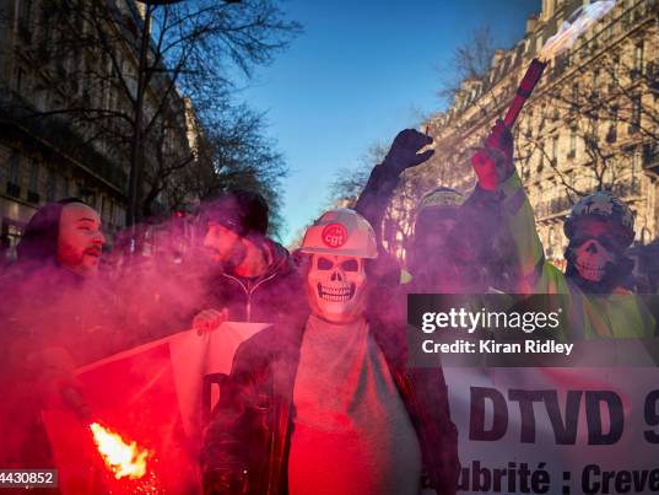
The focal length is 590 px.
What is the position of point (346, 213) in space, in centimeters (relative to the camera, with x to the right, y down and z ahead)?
(6, -12, 210)

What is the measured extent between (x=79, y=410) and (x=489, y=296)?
1.61 meters

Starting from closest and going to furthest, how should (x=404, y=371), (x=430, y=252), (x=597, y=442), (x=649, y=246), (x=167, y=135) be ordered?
(x=404, y=371) < (x=597, y=442) < (x=430, y=252) < (x=167, y=135) < (x=649, y=246)

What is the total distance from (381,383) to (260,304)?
3.07 ft

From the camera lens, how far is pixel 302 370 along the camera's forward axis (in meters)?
2.01

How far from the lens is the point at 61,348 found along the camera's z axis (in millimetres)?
2223

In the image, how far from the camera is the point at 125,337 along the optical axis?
2425mm

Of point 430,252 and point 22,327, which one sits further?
point 430,252

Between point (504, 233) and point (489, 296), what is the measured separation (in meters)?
0.31

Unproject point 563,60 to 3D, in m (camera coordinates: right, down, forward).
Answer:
(5.89, -4.69, 14.80)

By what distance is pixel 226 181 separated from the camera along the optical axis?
49.5 feet

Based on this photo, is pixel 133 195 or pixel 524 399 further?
pixel 133 195

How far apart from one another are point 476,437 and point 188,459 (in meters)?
1.14

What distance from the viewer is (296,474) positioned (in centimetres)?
200

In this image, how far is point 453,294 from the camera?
242cm

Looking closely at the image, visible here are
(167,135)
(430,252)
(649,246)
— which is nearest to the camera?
(430,252)

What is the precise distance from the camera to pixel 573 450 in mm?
2393

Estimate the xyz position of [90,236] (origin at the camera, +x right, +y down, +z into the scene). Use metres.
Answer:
(-1.02, -0.05, 2.56)

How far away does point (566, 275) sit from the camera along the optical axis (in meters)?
3.00

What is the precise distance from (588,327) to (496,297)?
19.0 inches

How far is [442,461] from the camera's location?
201 cm

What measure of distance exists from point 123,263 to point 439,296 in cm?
281
